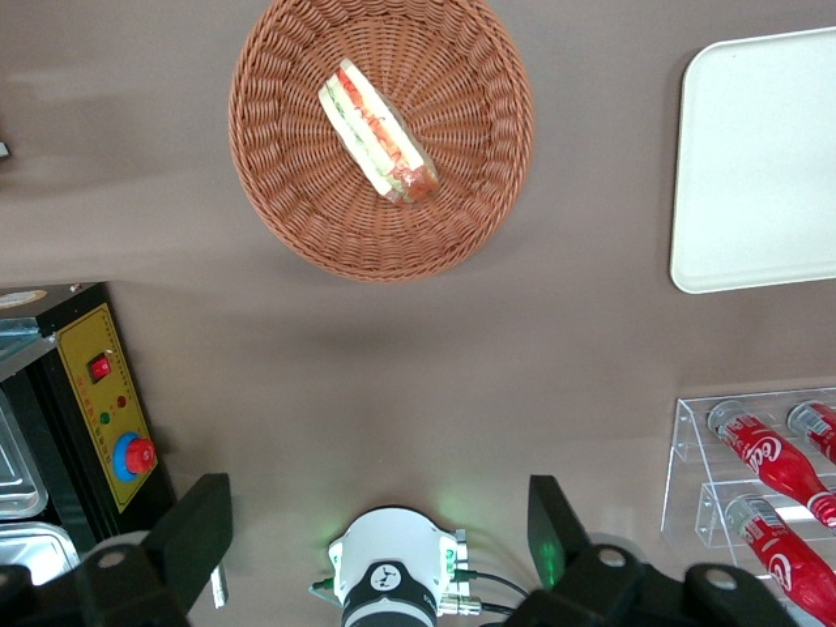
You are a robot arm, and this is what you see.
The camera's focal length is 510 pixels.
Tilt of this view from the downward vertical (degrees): 22 degrees
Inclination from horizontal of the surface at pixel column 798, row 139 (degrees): 0 degrees
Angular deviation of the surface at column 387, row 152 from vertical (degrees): 51 degrees
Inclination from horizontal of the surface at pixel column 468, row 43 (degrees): 62 degrees
